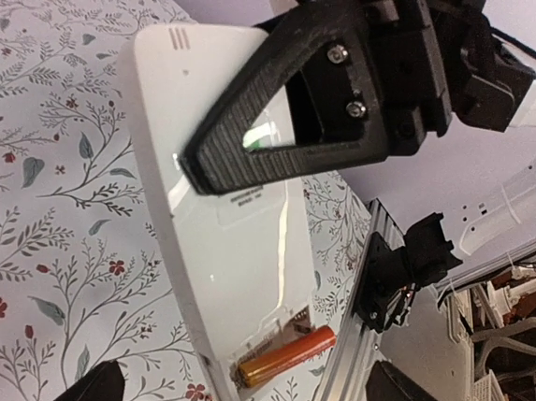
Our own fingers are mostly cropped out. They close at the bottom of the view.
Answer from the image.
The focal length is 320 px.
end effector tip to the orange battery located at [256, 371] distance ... 0.7 in
